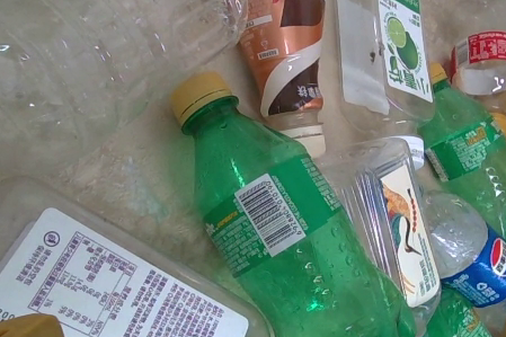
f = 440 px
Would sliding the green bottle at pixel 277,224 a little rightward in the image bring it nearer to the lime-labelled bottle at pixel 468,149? yes
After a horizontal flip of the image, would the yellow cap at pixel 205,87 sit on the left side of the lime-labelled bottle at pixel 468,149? no
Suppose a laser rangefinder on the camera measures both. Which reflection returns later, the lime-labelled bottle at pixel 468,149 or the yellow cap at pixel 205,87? the lime-labelled bottle
